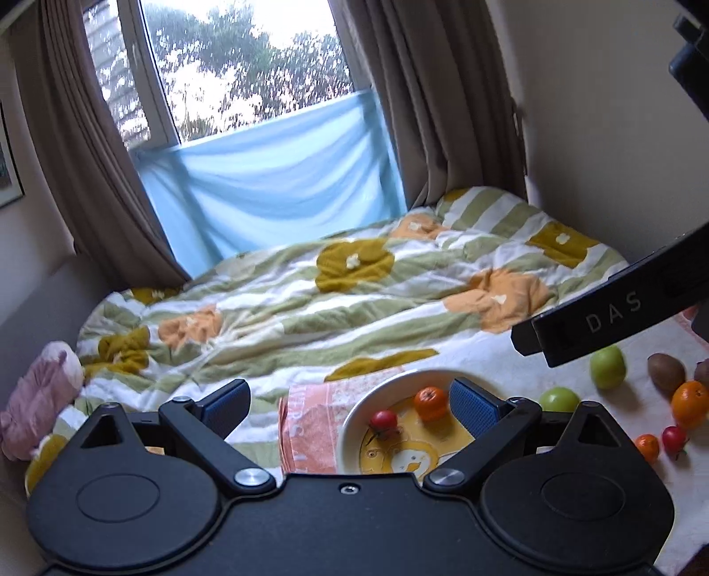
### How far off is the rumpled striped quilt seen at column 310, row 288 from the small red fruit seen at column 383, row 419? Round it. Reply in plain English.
It's about 72 cm.

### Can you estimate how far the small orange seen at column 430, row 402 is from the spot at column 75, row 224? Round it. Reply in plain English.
Around 164 cm, point to point.

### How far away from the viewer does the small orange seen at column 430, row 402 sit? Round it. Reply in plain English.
35 cm, roughly.

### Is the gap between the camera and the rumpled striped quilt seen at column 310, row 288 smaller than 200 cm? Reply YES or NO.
YES

